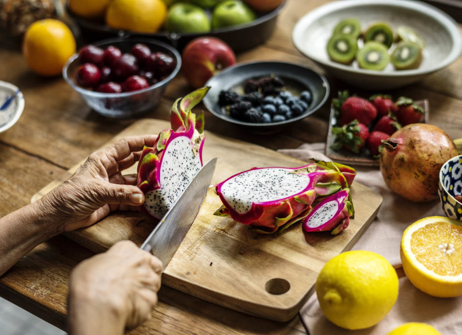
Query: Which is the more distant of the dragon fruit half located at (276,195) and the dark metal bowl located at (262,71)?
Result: dark metal bowl
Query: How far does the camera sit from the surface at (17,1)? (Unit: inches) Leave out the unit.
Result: 40.5
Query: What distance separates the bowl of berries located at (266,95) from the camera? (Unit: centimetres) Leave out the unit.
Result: 85.9
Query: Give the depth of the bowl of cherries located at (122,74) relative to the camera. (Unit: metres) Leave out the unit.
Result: 0.870
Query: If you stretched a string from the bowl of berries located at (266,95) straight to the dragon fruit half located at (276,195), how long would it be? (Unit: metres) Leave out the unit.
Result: 0.242
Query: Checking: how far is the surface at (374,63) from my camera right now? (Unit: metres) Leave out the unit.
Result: 0.881
